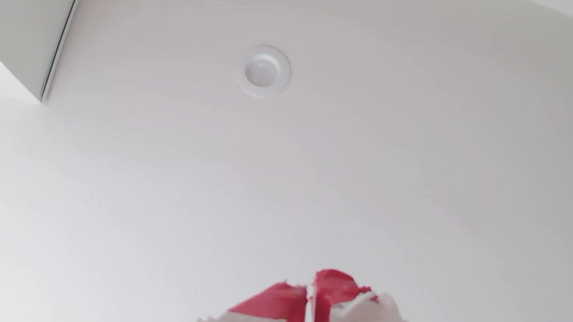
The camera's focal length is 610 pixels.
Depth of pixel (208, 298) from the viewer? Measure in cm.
About 68.4 cm.
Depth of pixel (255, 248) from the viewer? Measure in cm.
About 69.3 cm.
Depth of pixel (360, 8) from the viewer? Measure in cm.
About 74.3 cm.
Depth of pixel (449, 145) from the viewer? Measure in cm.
About 71.2 cm.
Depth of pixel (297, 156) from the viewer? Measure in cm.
About 71.1 cm.
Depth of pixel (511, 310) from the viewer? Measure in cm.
About 67.7 cm.
